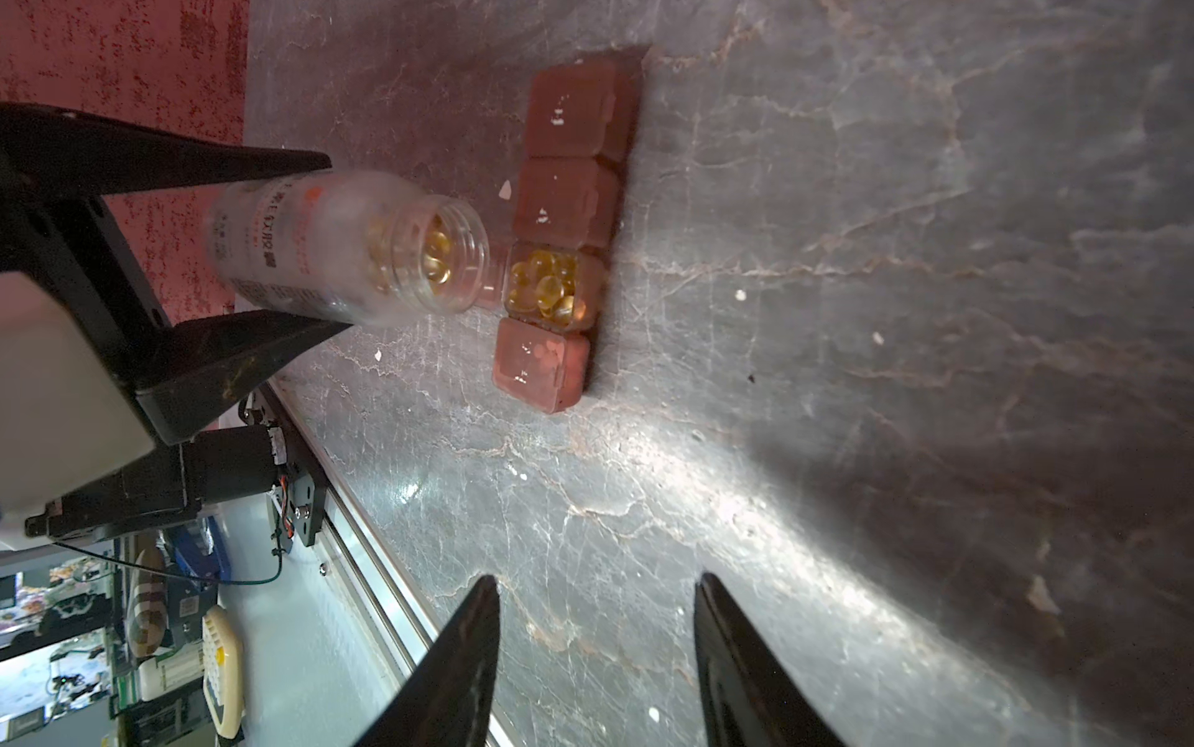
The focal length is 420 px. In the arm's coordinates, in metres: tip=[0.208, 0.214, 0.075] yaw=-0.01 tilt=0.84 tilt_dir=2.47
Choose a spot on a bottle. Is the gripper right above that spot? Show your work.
Bottle: at (329, 244)
Going straight down, the gripper lands at: (709, 523)
Offset right in the picture: about -0.081 m
Offset up in the picture: about 0.084 m
Picture right, in the arm's axes = (cos(yaw), sin(yaw)) = (cos(-0.01), sin(-0.01)) = (1.000, -0.010)
Picture up, in the arm's axes = (-sin(yaw), cos(yaw)) = (0.010, 1.000)
Move = offset right * picture right + offset up * picture up = -0.081 * (1.000, -0.010) + 0.084 * (0.010, 1.000) = (-0.080, 0.085) m
Goal = tip + move = (0.208, 0.214) + (-0.080, 0.085) = (0.128, 0.299) m
Distance to move = sqrt((-0.080)^2 + 0.085^2) = 0.117 m
Lined up (within 0.02 m)? 0.117 >= 0.02, so no
